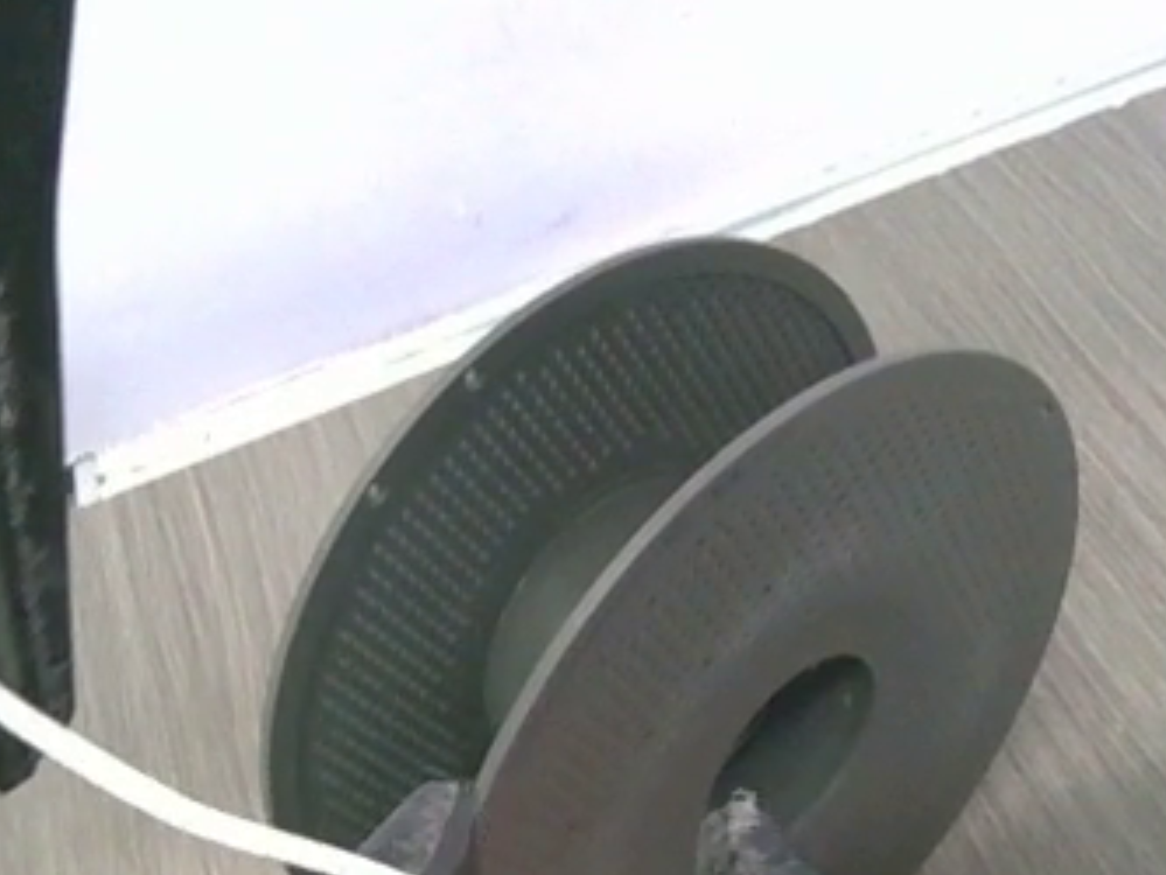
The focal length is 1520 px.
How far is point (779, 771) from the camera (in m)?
0.36
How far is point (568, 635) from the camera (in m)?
0.26
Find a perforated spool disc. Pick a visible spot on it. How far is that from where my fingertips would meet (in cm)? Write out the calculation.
Where the fingertips would meet: at (580, 836), depth ≈ 14.9 cm
Perforated spool disc: at (646, 362), depth ≈ 33.3 cm
Ahead = object depth − fingertip depth = 33.3 − 14.9 = 18.4 cm
Right of the fingertips ≈ 1.1 cm
Down from the fingertips ≈ -8.2 cm
Straight-line distance = √(ahead² + right² + down²) = √(18.4² + 1.1² + (-8.2)²) = 20.2 cm
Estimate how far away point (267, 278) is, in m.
0.66
